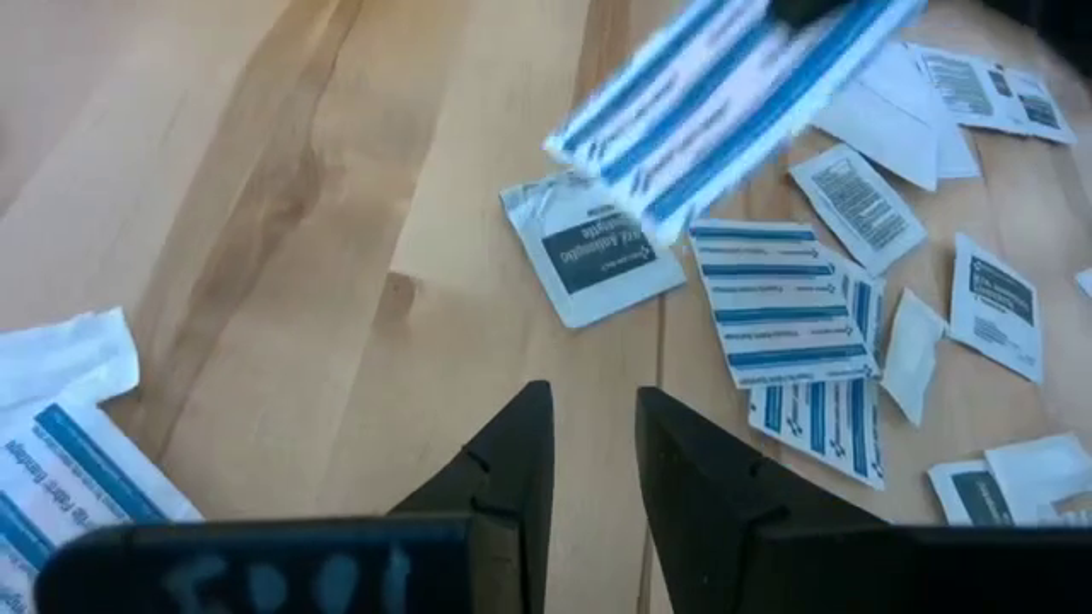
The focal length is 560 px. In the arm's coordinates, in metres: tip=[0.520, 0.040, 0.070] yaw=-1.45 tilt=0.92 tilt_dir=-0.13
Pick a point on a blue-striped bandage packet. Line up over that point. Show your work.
Blue-striped bandage packet: pixel (790, 335)
Going straight down, the gripper lands at: (536, 465)
Offset right in the picture ≈ 0.091 m
Offset up in the picture ≈ 0.052 m
Picture right, in the arm's axes = (cos(yaw), sin(yaw)) = (cos(-1.45), sin(-1.45)) = (0.121, -0.993)
Picture up, in the arm's axes = (-sin(yaw), cos(yaw)) = (0.993, 0.121)
Move = offset right × picture right + offset up × picture up = 0.091 × (0.121, -0.993) + 0.052 × (0.993, 0.121) = (0.063, -0.084) m
Goal = tip + move = (0.520, 0.040) + (0.063, -0.084) = (0.583, -0.044) m
Distance to move = √(0.063² + (-0.084)²) = 0.105 m
Lined up before the move (within 0.02 m)? 0.105 ≥ 0.02, so no
